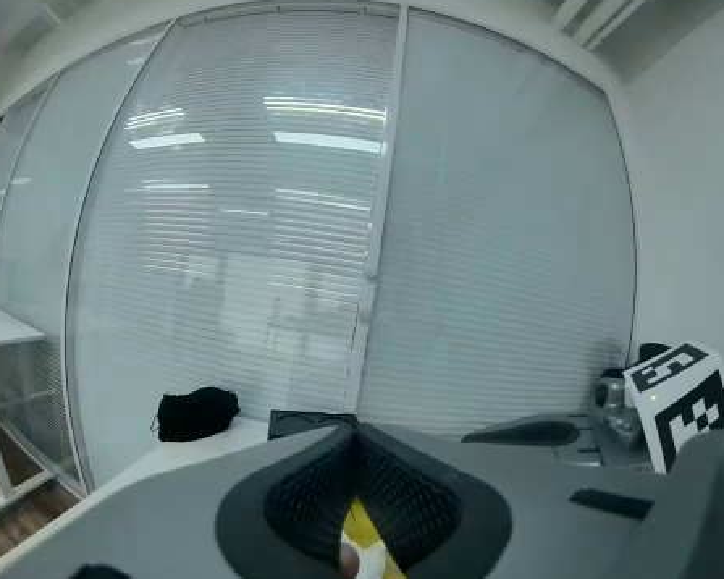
Query: How far is the surface at column 453, row 227 from me, looking through this camera?
A: 0.953 m B: 0.647 m
Result: B: 0.647 m
Query: Depth to the surface at column 404, row 363, please.
A: 1.250 m B: 0.605 m C: 0.293 m
Result: B: 0.605 m
Query: I want to know how far the surface at column 357, row 300 is from the camera.
A: 2.159 m B: 0.605 m C: 1.413 m D: 0.925 m
Result: B: 0.605 m
Query: How far back from the lens is the surface at column 133, row 308?
A: 0.263 m B: 0.563 m C: 1.205 m D: 2.579 m
Result: B: 0.563 m
Query: what is distance of the surface at column 280, row 335 to the camera
A: 2.108 m B: 3.992 m C: 1.113 m D: 0.588 m
Result: D: 0.588 m
Query: Say the depth of the surface at column 225, row 245.
A: 0.597 m B: 0.379 m
Result: A: 0.597 m
